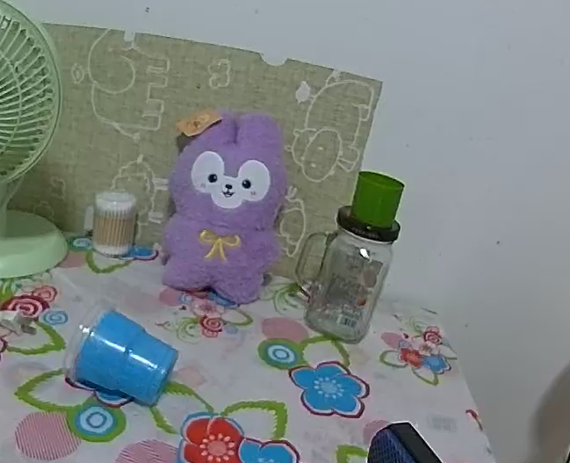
**Question:** distance camera the spot at [248, 372]
Report lengths in meters. Reply in plain English.
**Answer:** Depth: 0.521 m.

**Question:** i need the depth for the spot at [447, 46]
Report lengths in meters. Reply in plain English.
**Answer:** The spot at [447, 46] sits about 0.649 m away.

**Question:** Please report the distance between the lens and the spot at [377, 143]. Report lengths in meters. Reply in plain English.
**Answer:** Estimated at 0.693 m.

**Question:** Which is nearer to us in this shot, the spot at [34, 172] or the spot at [566, 453]? Reply in plain English.
**Answer:** The spot at [34, 172], it seems.

**Question:** Estimate the distance between the camera and the spot at [161, 170]. Report lengths in meters. Reply in plain English.
**Answer:** It's roughly 0.694 m from the lens.

**Question:** please estimate depth for the spot at [532, 22]
Report lengths in meters. Reply in plain English.
**Answer:** 0.638 m from the camera.

